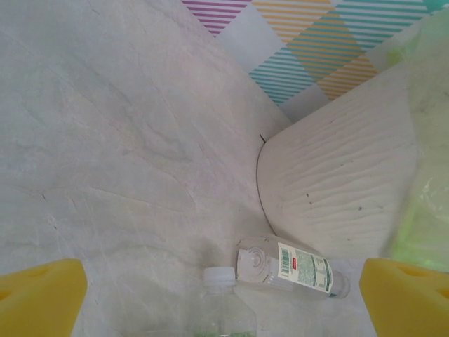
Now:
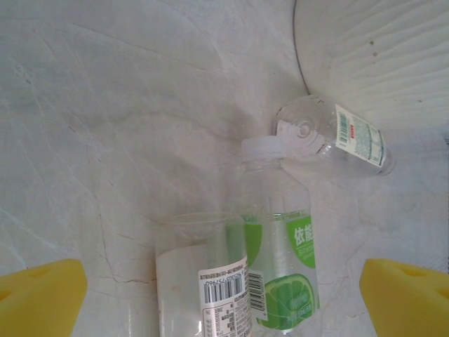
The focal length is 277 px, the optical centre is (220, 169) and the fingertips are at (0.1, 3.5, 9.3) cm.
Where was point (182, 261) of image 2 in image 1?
out of view
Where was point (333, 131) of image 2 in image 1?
[276, 264]
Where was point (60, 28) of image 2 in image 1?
[83, 191]
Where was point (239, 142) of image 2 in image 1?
[203, 268]
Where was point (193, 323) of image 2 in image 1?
out of view
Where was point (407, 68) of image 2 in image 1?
[333, 215]
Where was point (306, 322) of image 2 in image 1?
out of view
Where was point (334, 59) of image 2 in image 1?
[284, 202]
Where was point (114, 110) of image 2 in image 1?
[109, 245]
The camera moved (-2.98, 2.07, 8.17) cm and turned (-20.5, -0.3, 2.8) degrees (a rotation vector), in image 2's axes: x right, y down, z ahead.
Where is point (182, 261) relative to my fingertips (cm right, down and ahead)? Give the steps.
Same point in image 1: out of view, so can't triangulate
Estimated depth ≈ 16.0 cm
Right of the camera = (x − centre x) × depth ÷ focal length = (182 − 220) × 16.0 ÷ 277 = -2.2 cm
Down from the camera = (y − centre y) × depth ÷ focal length = (261 − 169) × 16.0 ÷ 277 = 5.3 cm
From the fingertips = (right, down, depth) − fingertips = (-2.2, 5.3, 16.0) − (0.1, 3.5, 9.3) = (-2.3, 1.8, 6.7) cm
Between the fingers? no
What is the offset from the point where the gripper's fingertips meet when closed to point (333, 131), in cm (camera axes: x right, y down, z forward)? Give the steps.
Same point in image 1: (276, 264)
Lens distortion: small
Without the rotation = (276, 264) rotated by (20.5, 0.3, -2.8) degrees = (277, 159)
Parallax in x = 277 − 333 = -56 px
Pixels from centre = 277 − 220 = 57 px
Depth = (focal length × move right − pixels from centre × move ahead) ÷ parallax = (277 × (-2.98) − 57 × 8.17) ÷ (-56) = (-825.46 − 465.69) ÷ (-56) = -1291.15 ÷ (-56) = 23.1 cm
Right of the camera = (x − centre x) × depth ÷ focal length = (333 − 220) × 23.1 ÷ 277 = 9.4 cm
Down from the camera = (y − centre y) × depth ÷ focal length = (131 − 169) × 23.1 ÷ 277 = -3.2 cm
From the fingertips = (right, down, depth) − fingertips = (9.4, -3.2, 23.1) − (0.1, 3.5, 9.3) = (9.3, -6.7, 13.8) cm
Between the fingers? no
